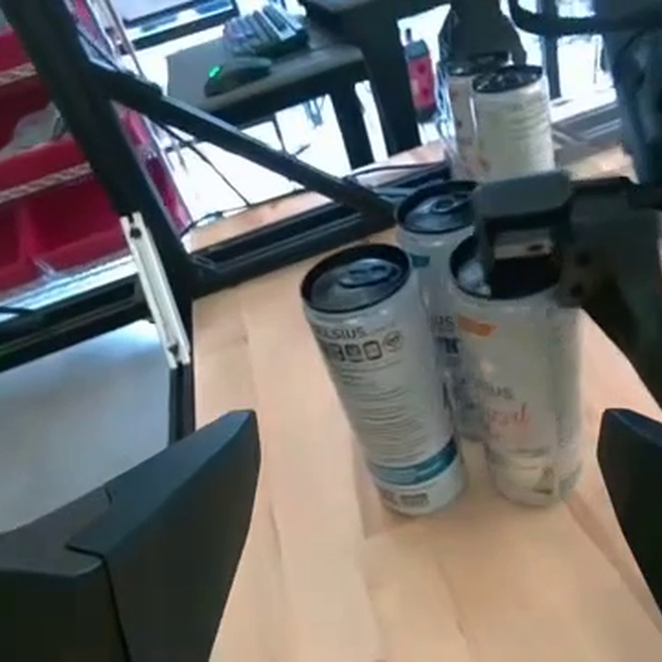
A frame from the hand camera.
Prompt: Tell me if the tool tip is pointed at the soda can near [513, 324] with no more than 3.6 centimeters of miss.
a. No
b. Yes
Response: a. No

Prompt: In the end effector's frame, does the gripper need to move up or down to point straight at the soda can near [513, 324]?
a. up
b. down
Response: b. down

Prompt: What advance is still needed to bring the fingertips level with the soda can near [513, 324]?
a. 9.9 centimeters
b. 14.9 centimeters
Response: b. 14.9 centimeters

